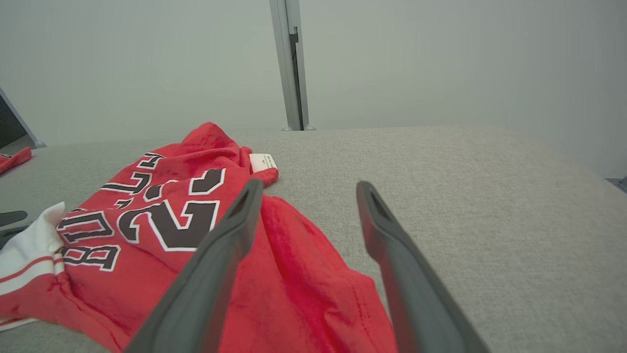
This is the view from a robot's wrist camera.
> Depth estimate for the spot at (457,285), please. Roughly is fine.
17 cm
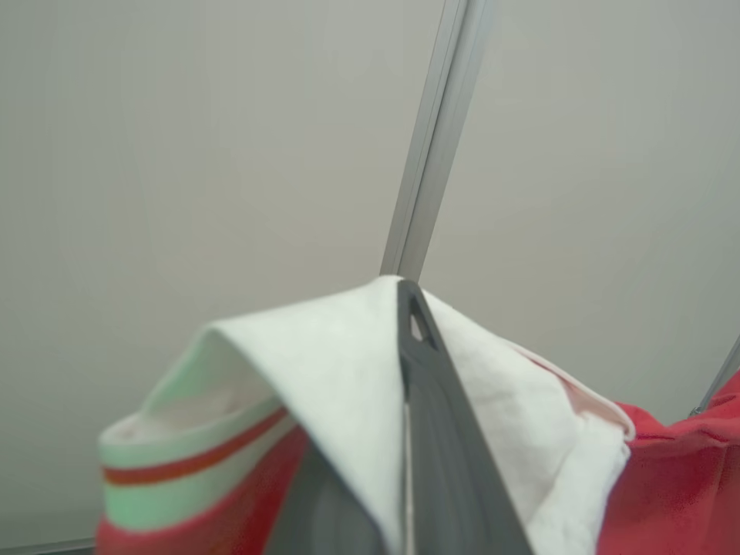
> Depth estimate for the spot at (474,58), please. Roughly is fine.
46 cm
